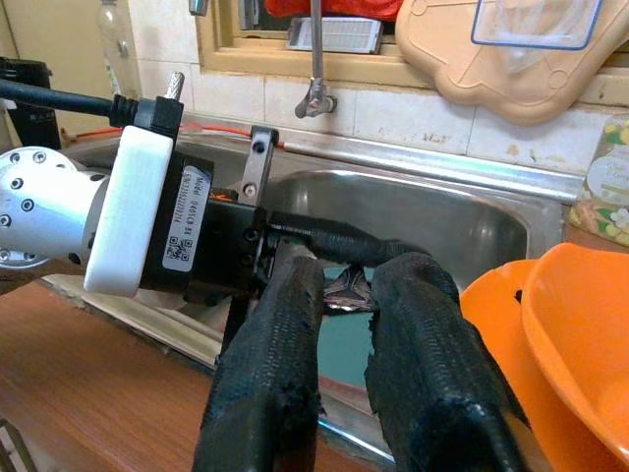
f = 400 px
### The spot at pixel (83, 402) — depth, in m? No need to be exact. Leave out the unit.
0.23

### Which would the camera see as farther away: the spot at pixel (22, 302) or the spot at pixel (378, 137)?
spot at pixel (378, 137)

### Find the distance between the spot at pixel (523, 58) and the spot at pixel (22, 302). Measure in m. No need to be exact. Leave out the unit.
0.59

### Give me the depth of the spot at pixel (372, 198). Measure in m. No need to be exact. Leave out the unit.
0.58

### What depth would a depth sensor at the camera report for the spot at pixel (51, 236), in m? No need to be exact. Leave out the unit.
0.16

